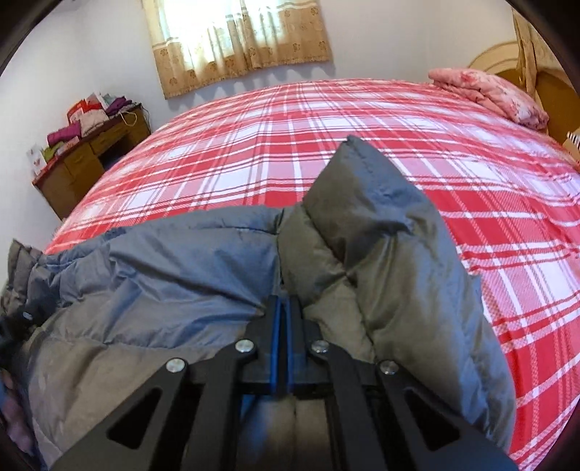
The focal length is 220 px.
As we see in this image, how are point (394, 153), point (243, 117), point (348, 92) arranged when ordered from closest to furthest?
point (394, 153) → point (243, 117) → point (348, 92)

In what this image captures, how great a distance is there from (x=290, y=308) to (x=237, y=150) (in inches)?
11.68

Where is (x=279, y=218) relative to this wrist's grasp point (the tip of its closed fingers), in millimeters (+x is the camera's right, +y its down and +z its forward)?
(-3, -54, 9)

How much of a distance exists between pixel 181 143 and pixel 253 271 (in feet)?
1.534

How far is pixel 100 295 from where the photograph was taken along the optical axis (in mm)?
137

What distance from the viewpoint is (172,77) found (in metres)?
1.341

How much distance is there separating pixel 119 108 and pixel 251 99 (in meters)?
1.649

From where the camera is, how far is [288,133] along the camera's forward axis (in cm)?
32.9

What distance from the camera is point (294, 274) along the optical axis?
11.1 cm

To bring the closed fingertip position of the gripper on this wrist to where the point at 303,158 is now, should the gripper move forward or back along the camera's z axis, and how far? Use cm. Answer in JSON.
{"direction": "forward", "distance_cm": 12.8}

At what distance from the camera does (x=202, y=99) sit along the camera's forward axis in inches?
62.64

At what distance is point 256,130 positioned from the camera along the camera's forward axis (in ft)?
1.212

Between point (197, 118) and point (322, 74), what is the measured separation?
55.58 inches

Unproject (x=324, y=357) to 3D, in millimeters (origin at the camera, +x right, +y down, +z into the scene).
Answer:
(14, 38, 68)

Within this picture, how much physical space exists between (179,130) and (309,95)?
0.414 meters

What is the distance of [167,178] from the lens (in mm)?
313

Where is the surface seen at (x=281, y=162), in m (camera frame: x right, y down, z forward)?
(-0.001, -0.105, 0.261)

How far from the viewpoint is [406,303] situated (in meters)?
0.073

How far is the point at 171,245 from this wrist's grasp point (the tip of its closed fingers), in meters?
0.087

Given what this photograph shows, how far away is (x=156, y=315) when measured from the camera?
12.1 centimetres

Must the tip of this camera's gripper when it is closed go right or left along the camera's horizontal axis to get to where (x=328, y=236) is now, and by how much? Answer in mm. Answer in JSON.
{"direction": "right", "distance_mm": 21}

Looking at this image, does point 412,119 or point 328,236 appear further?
point 412,119

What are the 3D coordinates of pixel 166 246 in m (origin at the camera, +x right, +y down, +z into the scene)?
(-0.081, 0.000, 0.140)

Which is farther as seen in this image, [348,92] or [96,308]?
[348,92]

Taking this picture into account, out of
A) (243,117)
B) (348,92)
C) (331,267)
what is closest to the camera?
(331,267)

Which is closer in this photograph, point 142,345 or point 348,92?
point 142,345

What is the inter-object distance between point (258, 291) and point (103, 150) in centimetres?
191.4
